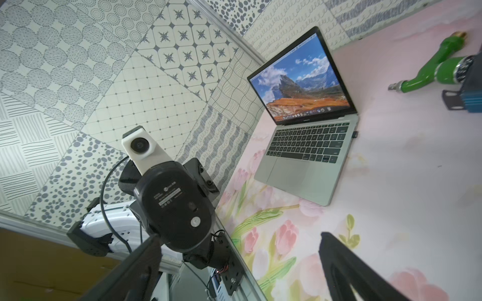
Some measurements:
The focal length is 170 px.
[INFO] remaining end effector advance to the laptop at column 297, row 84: 42 centimeters
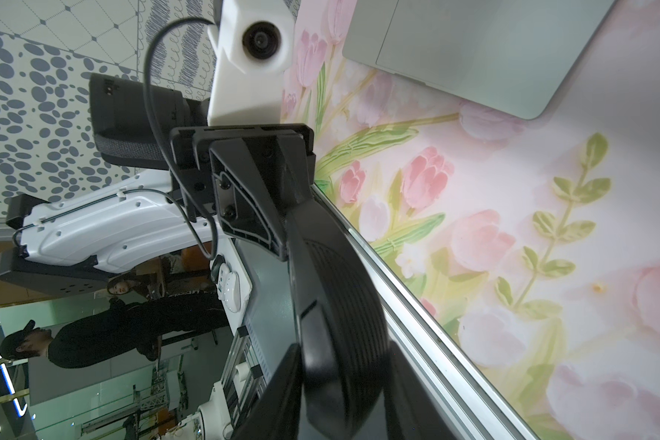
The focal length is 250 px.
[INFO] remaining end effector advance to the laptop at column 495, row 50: 23 centimeters
